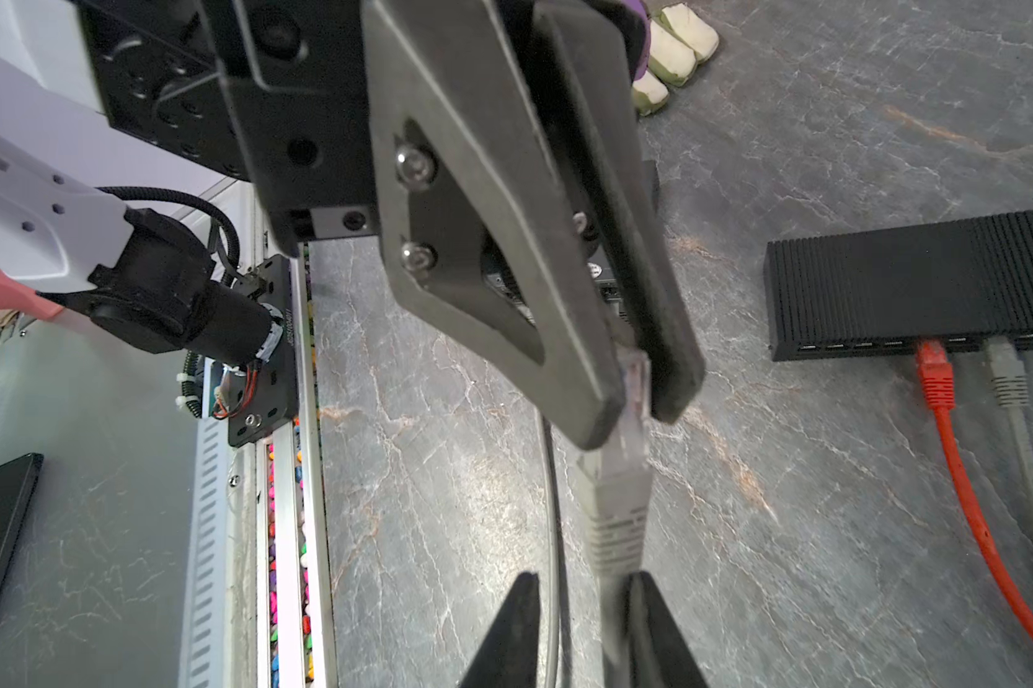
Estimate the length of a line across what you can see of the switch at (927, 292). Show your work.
True size ~ 6.6 cm
Edge pixels: (920, 224), (933, 338)
Apparent size = sqrt((933 - 920)**2 + (338 - 224)**2) = 115 px
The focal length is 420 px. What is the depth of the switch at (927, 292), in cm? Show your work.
Distance = focal length * true size / apparent size = 420 * 6.6 / 115 = 24.1 cm
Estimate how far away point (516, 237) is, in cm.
6.9
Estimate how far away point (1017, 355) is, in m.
0.227
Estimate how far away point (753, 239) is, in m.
0.299
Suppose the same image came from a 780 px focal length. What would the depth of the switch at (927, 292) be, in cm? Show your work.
Distance = focal length * true size / apparent size = 780 * 6.6 / 115 = 44.8 cm
